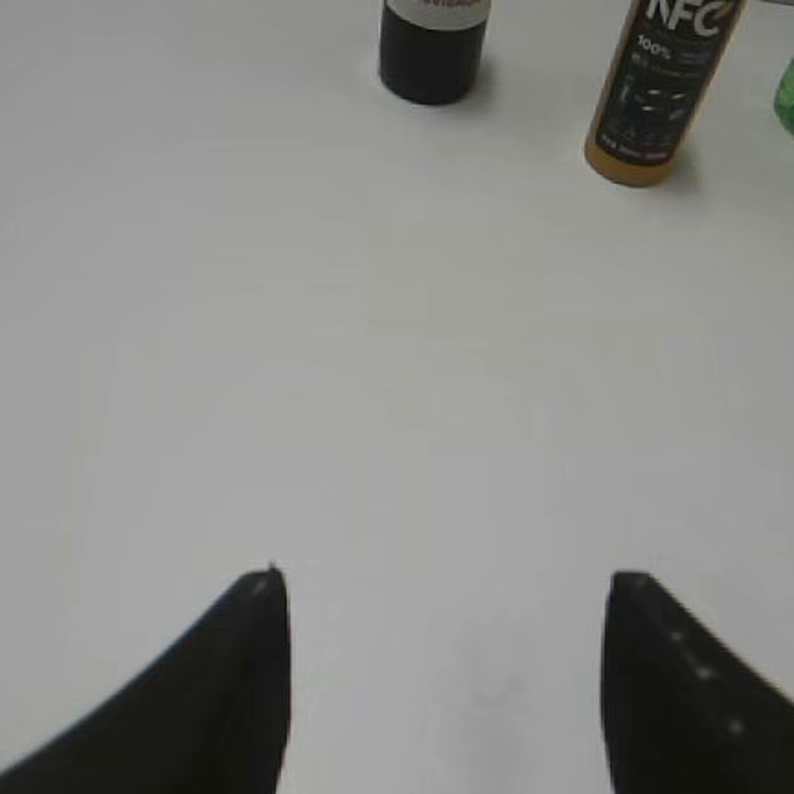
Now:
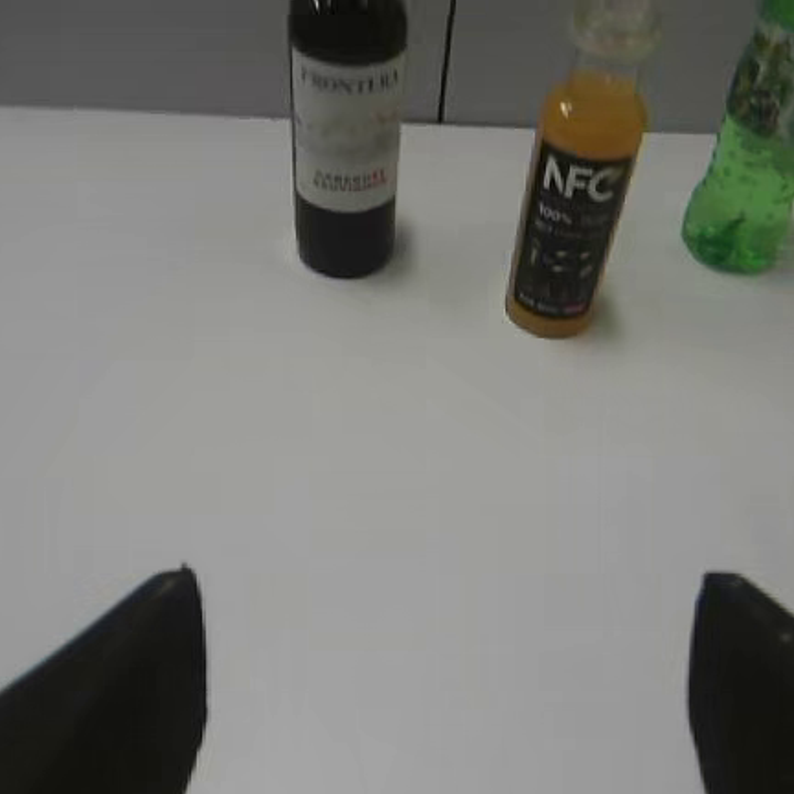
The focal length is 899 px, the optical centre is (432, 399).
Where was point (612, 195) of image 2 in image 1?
[718, 32]
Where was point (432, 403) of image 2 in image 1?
[502, 234]
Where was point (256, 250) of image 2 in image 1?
[338, 69]
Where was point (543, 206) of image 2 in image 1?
[642, 38]
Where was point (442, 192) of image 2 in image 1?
[531, 33]
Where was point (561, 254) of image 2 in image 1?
[654, 93]
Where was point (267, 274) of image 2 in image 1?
[347, 93]
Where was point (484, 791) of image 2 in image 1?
[519, 581]
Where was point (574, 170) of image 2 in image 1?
out of view
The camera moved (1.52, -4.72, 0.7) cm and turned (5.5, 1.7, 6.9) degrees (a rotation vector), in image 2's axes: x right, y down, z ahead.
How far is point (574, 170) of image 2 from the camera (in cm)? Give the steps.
In image 1: out of view, so can't triangulate
Depth by eye ~ 44.4 cm
